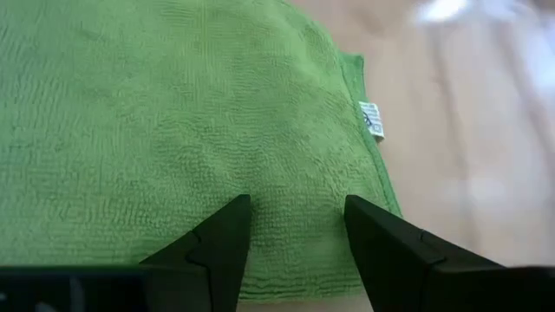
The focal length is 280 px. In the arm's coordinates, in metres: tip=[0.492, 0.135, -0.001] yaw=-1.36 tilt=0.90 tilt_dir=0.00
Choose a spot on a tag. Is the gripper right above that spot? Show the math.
Tag: at (370, 112)
Going straight down, the gripper lands at: (302, 206)
Error right in the image ≈ 0.042 m
Error up in the image ≈ 0.057 m
Image right, in the arm's axes = (cos(yaw), sin(yaw)) = (cos(-1.36), sin(-1.36)) = (0.209, -0.978)
Image up, in the arm's axes = (-sin(yaw), cos(yaw)) = (0.978, 0.209)
Move = error right × image right + error up × image up = 0.042 × (0.209, -0.978) + 0.057 × (0.978, 0.209) = (0.065, -0.029) m
Goal = tip + move = (0.492, 0.135) + (0.065, -0.029) = (0.557, 0.106) m
Length of the move = √(0.065² + (-0.029)²) = 0.071 m
Lined up (within 0.02 m)? 0.071 ≥ 0.02, so no
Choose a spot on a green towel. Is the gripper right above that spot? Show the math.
Green towel: at (179, 100)
Going straight down, the gripper lands at: (302, 206)
Error right in the image ≈ -0.052 m
Error up in the image ≈ 0.040 m
Image right, in the arm's axes = (cos(yaw), sin(yaw)) = (cos(-1.36), sin(-1.36)) = (0.209, -0.978)
Image up, in the arm's axes = (-sin(yaw), cos(yaw)) = (0.978, 0.209)
Move = error right × image right + error up × image up = -0.052 × (0.209, -0.978) + 0.040 × (0.978, 0.209) = (0.028, 0.059) m
Goal = tip + move = (0.492, 0.135) + (0.028, 0.059) = (0.520, 0.194) m
Length of the move = √(0.028² + 0.059²) = 0.065 m
Lined up (within 0.02 m)? 0.065 ≥ 0.02, so no
